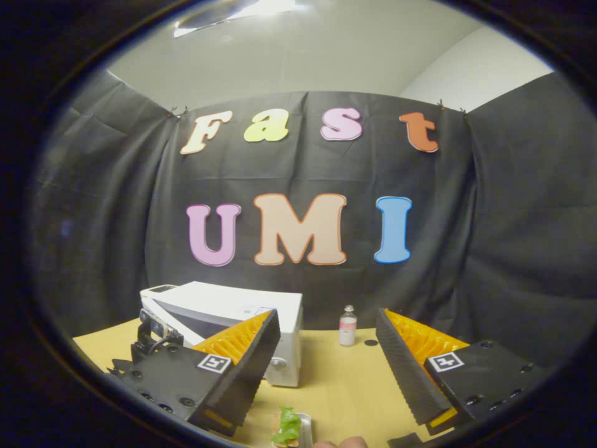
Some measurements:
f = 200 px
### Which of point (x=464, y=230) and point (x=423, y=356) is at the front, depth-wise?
point (x=423, y=356)

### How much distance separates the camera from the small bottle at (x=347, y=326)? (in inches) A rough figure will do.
25

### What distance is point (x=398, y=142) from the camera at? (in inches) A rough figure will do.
32

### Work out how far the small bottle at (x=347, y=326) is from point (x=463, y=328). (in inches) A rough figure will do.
25

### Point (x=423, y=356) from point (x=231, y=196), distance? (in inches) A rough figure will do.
36

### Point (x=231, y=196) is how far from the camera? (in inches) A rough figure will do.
34

